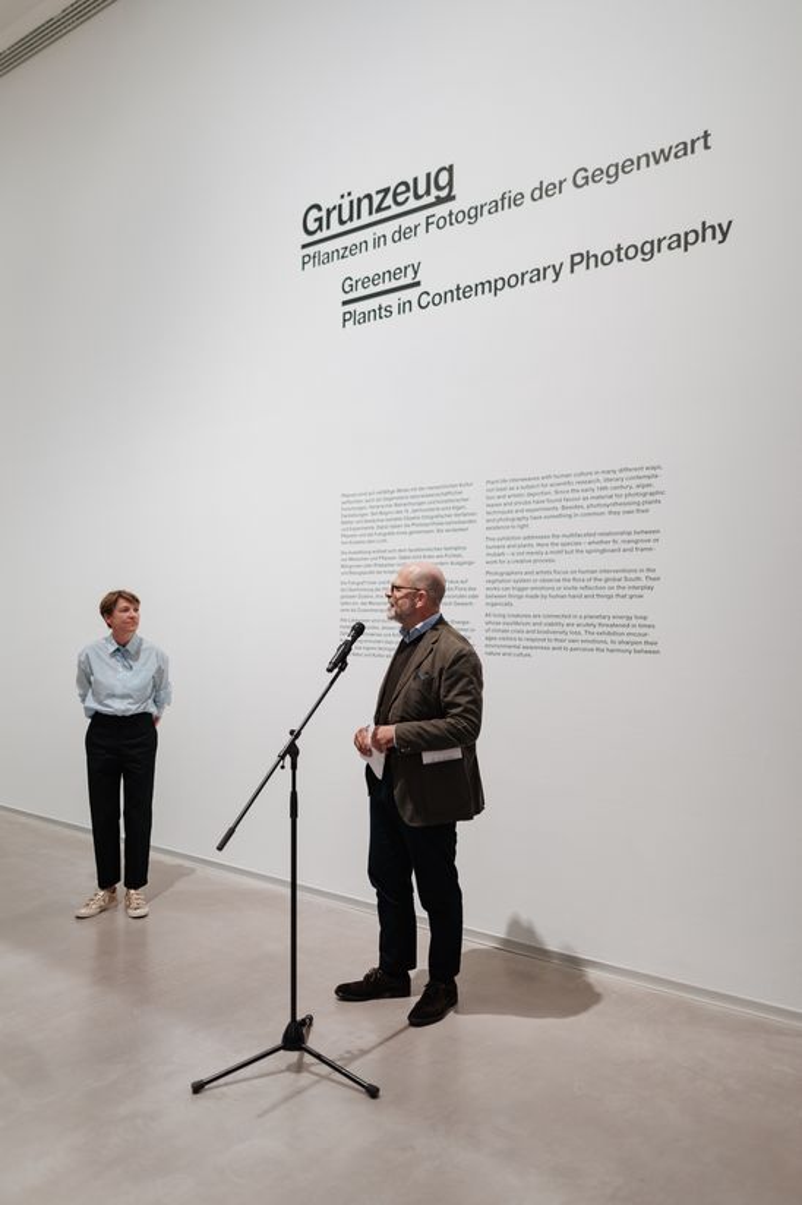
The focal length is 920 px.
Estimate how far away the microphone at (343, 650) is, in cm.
278.9
